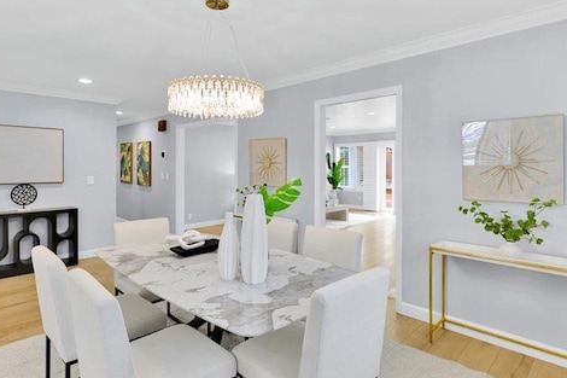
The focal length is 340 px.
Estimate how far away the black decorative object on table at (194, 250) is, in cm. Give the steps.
Endpoints: (171, 251), (219, 241)
Physical size: about 33.7 cm
Size in the image = sqrt((219 - 171)^2 + (251 - 241)^2) = 49 px
Distance from the camera = focal length * physical size / size in the image = 340 * 33.7 / 49 = 233.8 cm
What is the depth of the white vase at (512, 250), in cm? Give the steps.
Endpoints: (499, 248), (522, 249)
Physical size: about 15.2 cm
Size in the image = sqrt((522 - 499)^2 + (249 - 248)^2) = 23 px
Distance from the camera = focal length * physical size / size in the image = 340 * 15.2 / 23 = 224.7 cm
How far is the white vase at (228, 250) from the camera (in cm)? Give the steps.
Endpoints: (228, 212), (228, 280)
Physical size: about 36.9 cm
Size in the image = 280 - 212 = 68 px
Distance from the camera = focal length * physical size / size in the image = 340 * 36.9 / 68 = 184.5 cm
